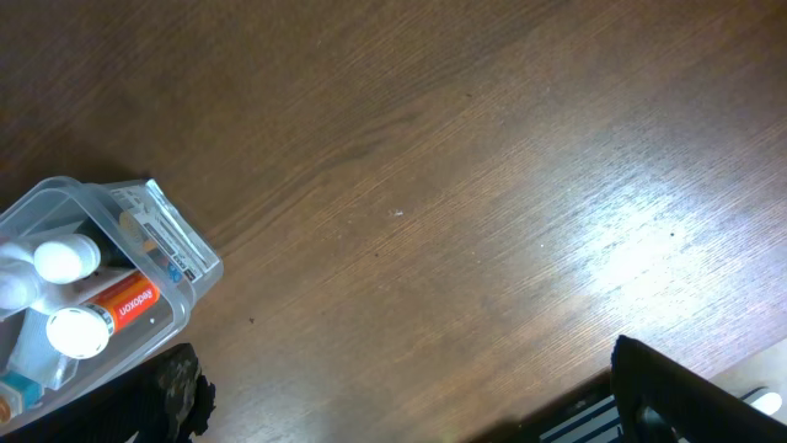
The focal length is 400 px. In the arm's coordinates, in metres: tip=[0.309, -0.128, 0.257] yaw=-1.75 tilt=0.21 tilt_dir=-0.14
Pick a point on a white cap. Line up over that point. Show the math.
White cap: at (67, 257)
Where the gripper would land: (394, 194)
Offset right in the picture ≈ -0.209 m
Offset up in the picture ≈ -0.024 m
Picture right, in the arm's axes = (cos(yaw), sin(yaw)) = (cos(-1.75), sin(-1.75)) = (-0.178, -0.984)
Picture up, in the arm's axes = (-sin(yaw), cos(yaw)) = (0.984, -0.178)
Move = offset right × picture right + offset up × picture up = -0.209 × (-0.178, -0.984) + (-0.024) × (0.984, -0.178) = (0.014, 0.210) m
Goal = tip + move = (0.309, -0.128) + (0.014, 0.210) = (0.323, 0.082) m
Length of the move = √(0.014² + 0.210²) = 0.210 m
Lined up to begin with (within 0.02 m)? 0.210 ≥ 0.02, so no
